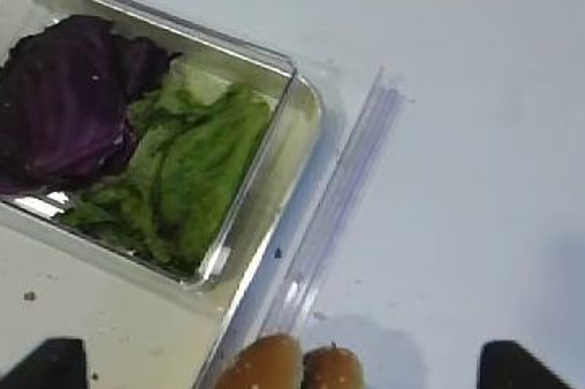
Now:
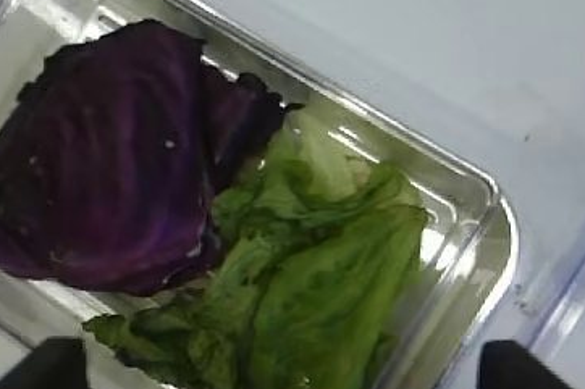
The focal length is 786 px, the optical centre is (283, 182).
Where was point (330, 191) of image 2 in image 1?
[204, 101]
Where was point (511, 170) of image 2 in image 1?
[323, 79]
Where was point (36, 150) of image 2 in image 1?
[8, 99]
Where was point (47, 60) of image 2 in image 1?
[11, 50]
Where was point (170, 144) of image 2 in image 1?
[96, 77]
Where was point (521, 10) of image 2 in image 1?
out of view
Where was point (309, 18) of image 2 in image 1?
[183, 8]
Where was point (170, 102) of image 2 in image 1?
[93, 55]
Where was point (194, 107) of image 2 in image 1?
[110, 57]
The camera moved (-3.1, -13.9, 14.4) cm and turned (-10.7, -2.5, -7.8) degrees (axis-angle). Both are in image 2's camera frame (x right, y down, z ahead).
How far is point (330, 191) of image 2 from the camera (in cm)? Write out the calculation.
Match in image 1: (204, 101)
Lens distortion: small
Without the rotation = (204, 101) rotated by (10.7, 2.5, 7.8) degrees = (258, -59)
Disparity in y = -59 − 191 = -250 px
Pixels from centre = -59 − 182 = -241 px
Depth = (focal length × move down − pixels from centre × move ahead) ÷ disparity = (786 × (-13.9) − (-241) × 14.4) ÷ (-250) = (-10925.4 − (-3470.4)) ÷ (-250) = -7455 ÷ (-250) = 29.8 cm
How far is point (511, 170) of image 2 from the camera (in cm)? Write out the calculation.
Match in image 1: (323, 79)
Lens distortion: small
Without the rotation = (323, 79) rotated by (10.7, 2.5, 7.8) degrees = (385, -67)
Disparity in y = -67 − 170 = -237 px
Pixels from centre = -67 − 182 = -249 px
Depth = (focal length × move down − pixels from centre × move ahead) ÷ disparity = (786 × (-13.9) − (-249) × 14.4) ÷ (-237) = (-10925.4 − (-3585.6)) ÷ (-237) = -7339.8 ÷ (-237) = 31.0 cm
